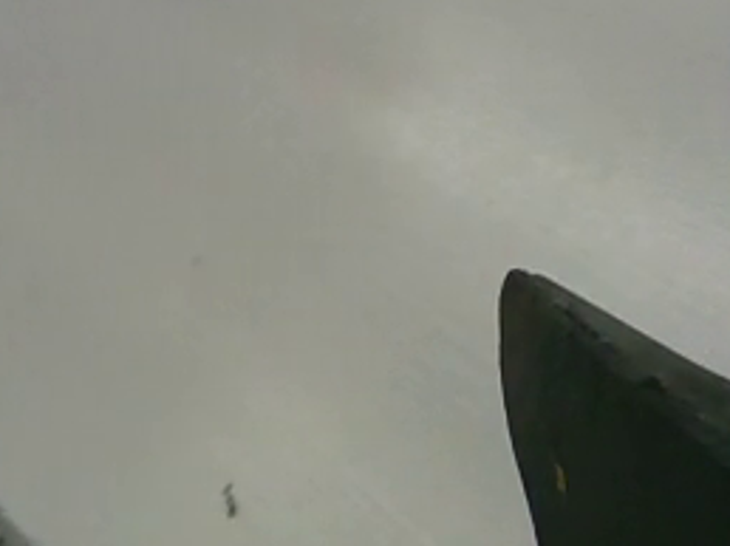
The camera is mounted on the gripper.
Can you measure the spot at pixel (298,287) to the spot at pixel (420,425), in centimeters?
approx. 6.9 centimeters
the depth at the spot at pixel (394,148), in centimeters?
approx. 40.7 centimeters
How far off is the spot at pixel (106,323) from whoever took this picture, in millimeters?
approx. 450 millimeters
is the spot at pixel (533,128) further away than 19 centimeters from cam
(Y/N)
Y
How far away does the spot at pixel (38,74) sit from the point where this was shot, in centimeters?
approx. 49.3 centimeters
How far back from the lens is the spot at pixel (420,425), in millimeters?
approx. 384 millimeters
